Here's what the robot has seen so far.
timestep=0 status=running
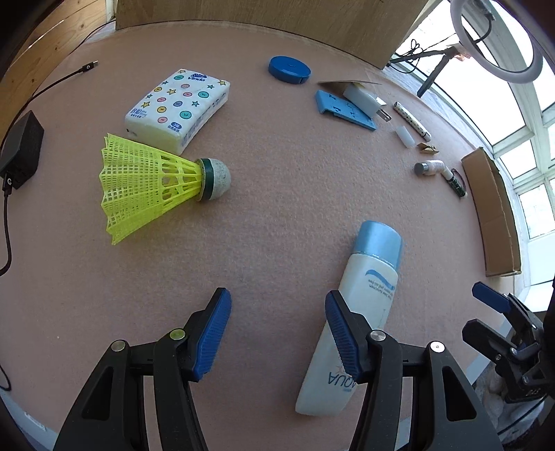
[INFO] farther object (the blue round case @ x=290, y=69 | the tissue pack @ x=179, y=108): The blue round case.
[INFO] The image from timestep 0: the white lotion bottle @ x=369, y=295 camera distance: 12 centimeters.
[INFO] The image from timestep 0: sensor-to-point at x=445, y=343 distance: 17 centimeters.
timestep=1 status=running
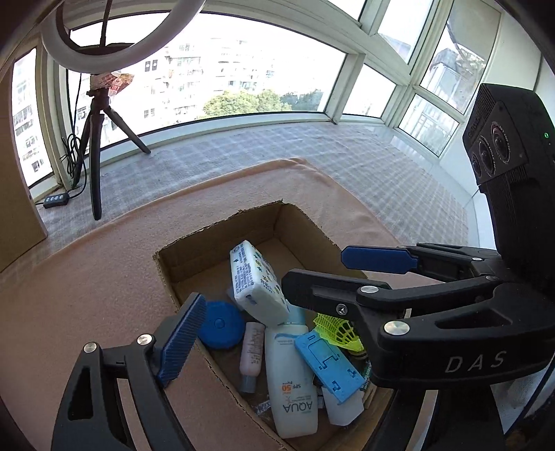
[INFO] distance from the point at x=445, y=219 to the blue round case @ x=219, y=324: 69 centimeters.
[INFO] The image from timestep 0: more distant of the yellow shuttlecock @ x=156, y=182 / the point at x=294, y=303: The point at x=294, y=303.
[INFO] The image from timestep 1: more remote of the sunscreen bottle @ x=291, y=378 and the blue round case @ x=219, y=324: The blue round case.
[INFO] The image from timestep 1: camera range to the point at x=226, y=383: 13 centimeters.
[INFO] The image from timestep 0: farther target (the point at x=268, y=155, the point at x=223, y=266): The point at x=268, y=155.
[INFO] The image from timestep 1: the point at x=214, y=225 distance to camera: 20 centimeters.
